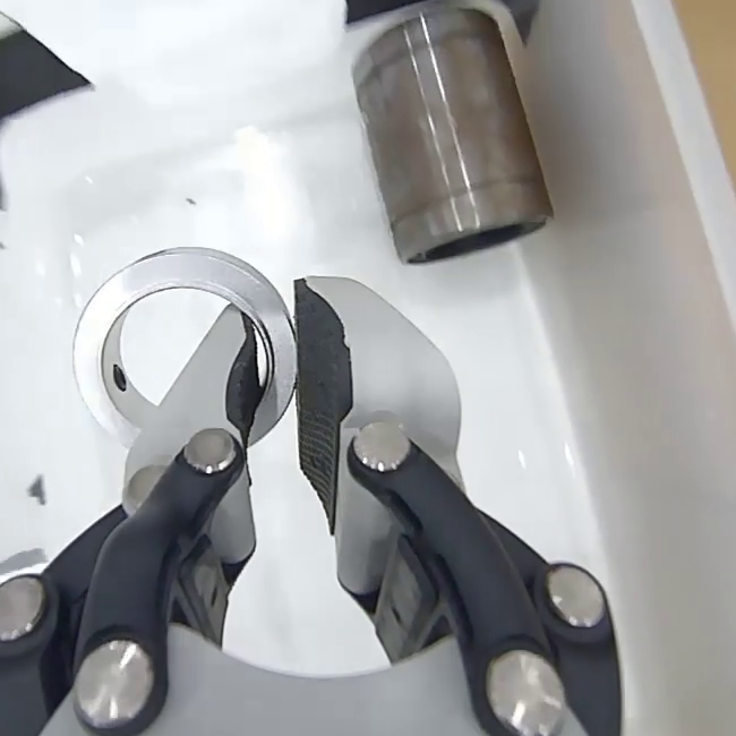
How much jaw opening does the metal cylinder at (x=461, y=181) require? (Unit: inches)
About 1.9 in
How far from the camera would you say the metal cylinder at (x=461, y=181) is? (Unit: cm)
About 15.7 cm
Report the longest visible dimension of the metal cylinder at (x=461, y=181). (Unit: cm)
About 8.1 cm
